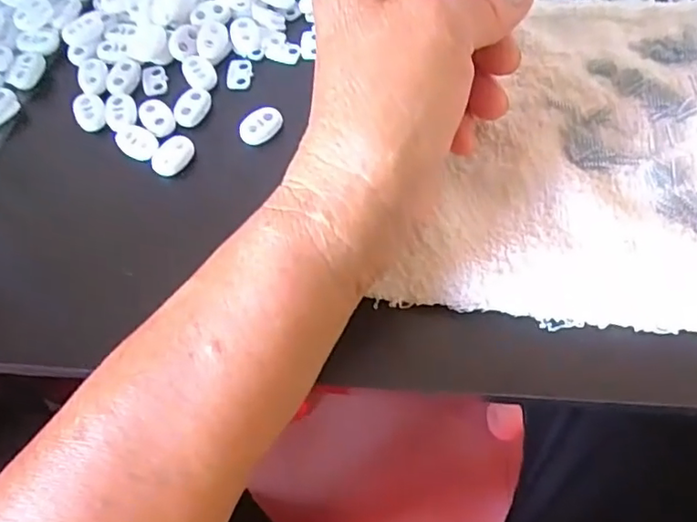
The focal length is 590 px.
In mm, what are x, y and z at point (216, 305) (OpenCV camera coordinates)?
(-43, 14, 191)

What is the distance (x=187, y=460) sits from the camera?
0.614ft

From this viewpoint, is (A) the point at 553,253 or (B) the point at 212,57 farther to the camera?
(B) the point at 212,57

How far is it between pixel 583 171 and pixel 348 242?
0.410 ft

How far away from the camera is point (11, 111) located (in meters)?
0.306

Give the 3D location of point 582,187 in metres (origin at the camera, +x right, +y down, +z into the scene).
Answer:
(0.100, -0.031, 0.252)

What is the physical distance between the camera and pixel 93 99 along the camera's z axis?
307 mm

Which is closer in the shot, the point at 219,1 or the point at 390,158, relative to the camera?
the point at 390,158

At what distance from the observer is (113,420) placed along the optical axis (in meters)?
0.188

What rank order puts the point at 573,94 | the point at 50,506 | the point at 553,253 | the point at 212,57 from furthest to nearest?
the point at 212,57
the point at 573,94
the point at 553,253
the point at 50,506

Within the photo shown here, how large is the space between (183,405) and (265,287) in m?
0.046

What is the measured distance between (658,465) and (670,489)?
0.054 ft

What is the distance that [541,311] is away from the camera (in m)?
0.241

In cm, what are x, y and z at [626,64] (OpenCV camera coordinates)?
(13.5, -9.5, 28.5)

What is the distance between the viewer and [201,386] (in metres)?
0.189

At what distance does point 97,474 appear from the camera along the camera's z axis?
0.609 ft

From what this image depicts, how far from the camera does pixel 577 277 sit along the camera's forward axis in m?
0.238

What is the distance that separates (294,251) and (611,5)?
0.741 feet

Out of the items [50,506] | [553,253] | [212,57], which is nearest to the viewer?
[50,506]

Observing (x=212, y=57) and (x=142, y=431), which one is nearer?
(x=142, y=431)

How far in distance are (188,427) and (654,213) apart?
20.1 centimetres

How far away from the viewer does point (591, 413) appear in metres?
0.436

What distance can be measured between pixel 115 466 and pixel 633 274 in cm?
20.3
